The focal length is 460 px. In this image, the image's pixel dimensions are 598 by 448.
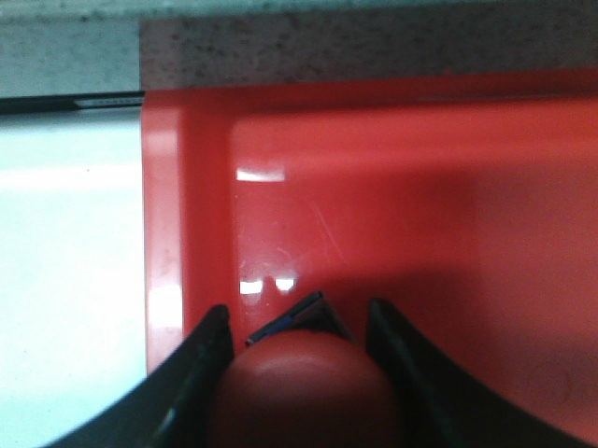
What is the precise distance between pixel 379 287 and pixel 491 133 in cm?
7.2

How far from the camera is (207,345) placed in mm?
93

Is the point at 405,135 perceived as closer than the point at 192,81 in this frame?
No

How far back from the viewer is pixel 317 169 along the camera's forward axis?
17.4 centimetres

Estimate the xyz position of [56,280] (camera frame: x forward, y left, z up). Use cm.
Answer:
(17.5, 9.0, -2.5)

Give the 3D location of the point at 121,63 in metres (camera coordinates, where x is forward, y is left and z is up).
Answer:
(0.108, 0.041, 0.035)

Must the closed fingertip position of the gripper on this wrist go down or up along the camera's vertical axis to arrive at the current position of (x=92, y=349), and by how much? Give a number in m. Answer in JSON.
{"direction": "down", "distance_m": 0.019}

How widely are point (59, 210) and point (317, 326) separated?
107 mm

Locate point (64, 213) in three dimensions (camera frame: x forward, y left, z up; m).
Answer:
(0.177, 0.088, 0.000)

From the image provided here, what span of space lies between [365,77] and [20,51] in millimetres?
81

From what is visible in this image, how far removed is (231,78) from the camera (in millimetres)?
120

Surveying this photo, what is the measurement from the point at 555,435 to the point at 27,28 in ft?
0.363

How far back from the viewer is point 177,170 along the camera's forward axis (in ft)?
0.480

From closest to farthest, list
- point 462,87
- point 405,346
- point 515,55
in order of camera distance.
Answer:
point 405,346
point 515,55
point 462,87

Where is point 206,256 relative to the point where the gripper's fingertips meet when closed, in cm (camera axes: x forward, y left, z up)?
(3.8, 3.3, 1.7)

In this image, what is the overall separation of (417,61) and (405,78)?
0.014 m

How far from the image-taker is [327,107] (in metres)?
0.168

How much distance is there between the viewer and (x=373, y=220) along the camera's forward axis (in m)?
0.173

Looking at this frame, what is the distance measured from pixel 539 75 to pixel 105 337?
0.177 metres

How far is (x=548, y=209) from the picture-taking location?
0.566ft

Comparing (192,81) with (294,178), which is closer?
(192,81)

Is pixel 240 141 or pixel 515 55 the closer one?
pixel 515 55

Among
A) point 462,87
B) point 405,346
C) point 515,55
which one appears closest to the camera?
point 405,346

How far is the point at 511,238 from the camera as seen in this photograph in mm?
172

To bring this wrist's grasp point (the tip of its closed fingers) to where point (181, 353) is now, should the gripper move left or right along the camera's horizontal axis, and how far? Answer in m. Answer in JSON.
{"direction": "left", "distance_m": 0.025}

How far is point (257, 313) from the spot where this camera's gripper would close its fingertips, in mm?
57

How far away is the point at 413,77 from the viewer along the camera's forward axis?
4.88 inches
